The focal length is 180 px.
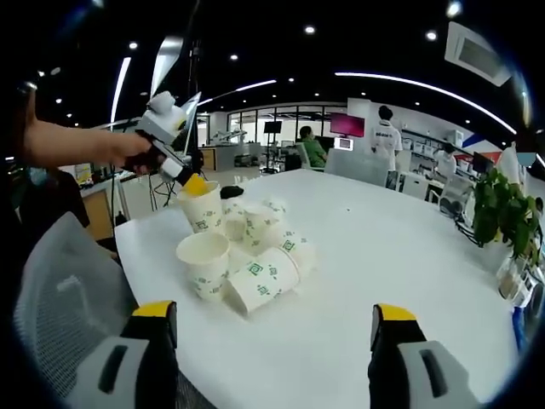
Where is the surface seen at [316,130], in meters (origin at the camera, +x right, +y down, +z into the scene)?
(1.262, -2.594, 4.695)

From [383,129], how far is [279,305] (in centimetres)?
246.7

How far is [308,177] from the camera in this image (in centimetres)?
101.7

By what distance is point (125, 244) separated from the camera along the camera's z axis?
0.337 metres

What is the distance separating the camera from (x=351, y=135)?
8.339 feet

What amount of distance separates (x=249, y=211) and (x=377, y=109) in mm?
4917

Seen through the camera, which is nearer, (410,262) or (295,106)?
(410,262)

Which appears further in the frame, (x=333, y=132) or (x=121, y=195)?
(x=333, y=132)

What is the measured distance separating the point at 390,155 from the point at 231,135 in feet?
14.026

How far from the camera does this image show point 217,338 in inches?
7.09

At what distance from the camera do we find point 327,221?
49.8cm

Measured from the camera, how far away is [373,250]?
369mm

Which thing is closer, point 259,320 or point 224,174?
point 259,320

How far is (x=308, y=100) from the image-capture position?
4.473 m

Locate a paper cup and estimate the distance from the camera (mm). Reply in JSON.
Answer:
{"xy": [203, 209], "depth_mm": 248}

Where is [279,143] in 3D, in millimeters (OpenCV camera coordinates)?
(190, -2229, 4950)

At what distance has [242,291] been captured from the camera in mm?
209

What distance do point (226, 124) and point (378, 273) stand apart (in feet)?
19.649
